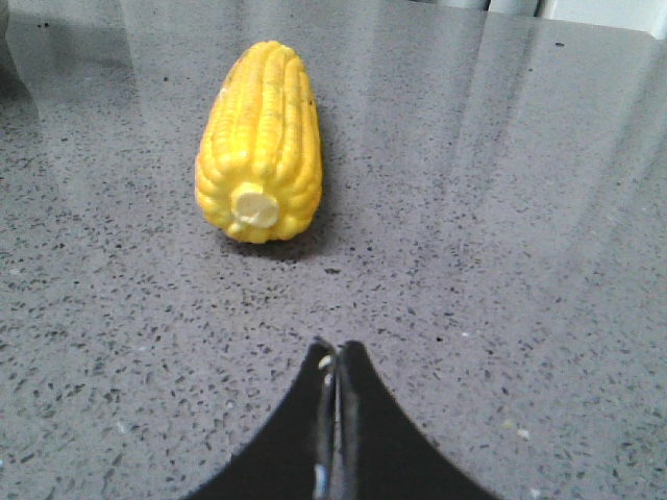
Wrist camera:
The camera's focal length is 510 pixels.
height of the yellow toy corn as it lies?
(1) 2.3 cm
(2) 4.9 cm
(2) 4.9 cm
